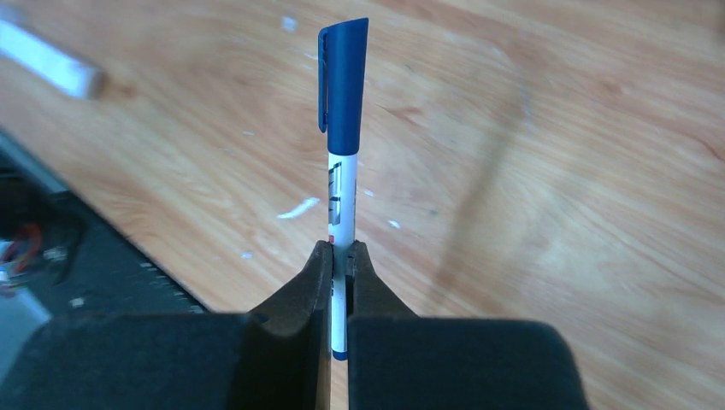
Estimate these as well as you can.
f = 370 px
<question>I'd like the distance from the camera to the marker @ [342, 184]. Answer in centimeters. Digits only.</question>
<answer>12.7</answer>
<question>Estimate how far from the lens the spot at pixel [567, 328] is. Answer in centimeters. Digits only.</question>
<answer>19.8</answer>
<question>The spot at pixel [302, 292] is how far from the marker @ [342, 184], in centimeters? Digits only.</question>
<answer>4.7</answer>
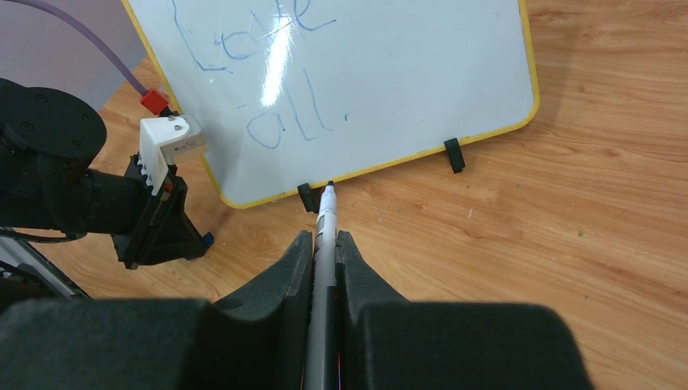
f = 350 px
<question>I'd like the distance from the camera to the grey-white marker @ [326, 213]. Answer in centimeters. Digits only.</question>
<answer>16.2</answer>
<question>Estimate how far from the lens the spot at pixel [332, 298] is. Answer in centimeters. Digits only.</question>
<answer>7.7</answer>
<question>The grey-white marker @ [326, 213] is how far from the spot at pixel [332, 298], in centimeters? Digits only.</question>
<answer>8.6</answer>
